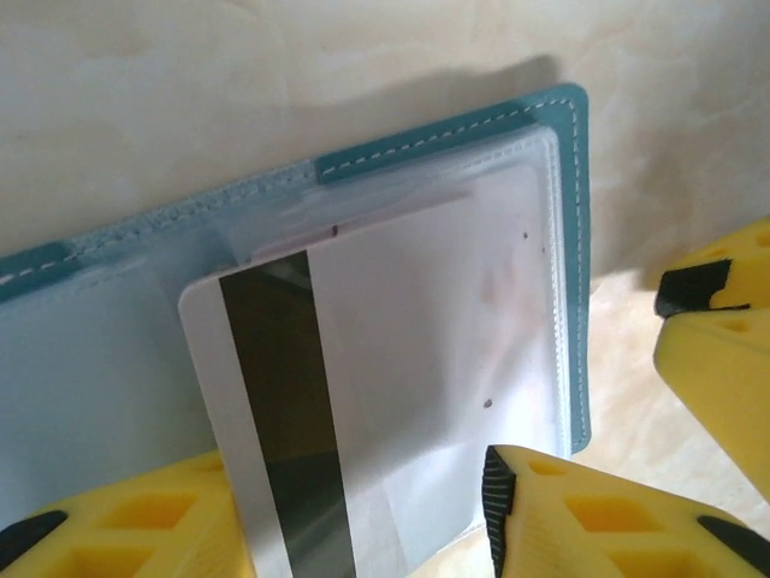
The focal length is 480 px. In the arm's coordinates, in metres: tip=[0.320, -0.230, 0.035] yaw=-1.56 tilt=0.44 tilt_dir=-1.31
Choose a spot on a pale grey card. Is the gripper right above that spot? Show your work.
Pale grey card: at (397, 363)
Going straight down, the gripper lands at: (381, 466)
Gap right in the image ≈ 0.004 m
Gap up in the image ≈ 0.021 m
Image right, in the arm's axes = (cos(yaw), sin(yaw)) = (cos(-1.56), sin(-1.56)) = (0.011, -1.000)
Image up, in the arm's axes = (-sin(yaw), cos(yaw)) = (1.000, 0.011)
Move = gap right * image right + gap up * image up = 0.004 * (0.011, -1.000) + 0.021 * (1.000, 0.011) = (0.021, -0.004) m
New position = tip + move = (0.320, -0.230) + (0.021, -0.004) = (0.341, -0.234) m
Distance to move = sqrt(0.021^2 + (-0.004)^2) = 0.021 m
Lined up (within 0.02 m)? 0.021 >= 0.02, so no
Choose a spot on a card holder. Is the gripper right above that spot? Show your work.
Card holder: at (576, 241)
Going straight down, the gripper lands at: (381, 466)
Gap right in the image ≈ 0.063 m
Gap up in the image ≈ 0.035 m
Image right, in the arm's axes = (cos(yaw), sin(yaw)) = (cos(-1.56), sin(-1.56)) = (0.011, -1.000)
Image up, in the arm's axes = (-sin(yaw), cos(yaw)) = (1.000, 0.011)
Move = gap right * image right + gap up * image up = 0.063 * (0.011, -1.000) + 0.035 * (1.000, 0.011) = (0.036, -0.063) m
New position = tip + move = (0.320, -0.230) + (0.036, -0.063) = (0.356, -0.293) m
Distance to move = sqrt(0.036^2 + (-0.063)^2) = 0.073 m
Lined up (within 0.02 m)? 0.073 >= 0.02, so no
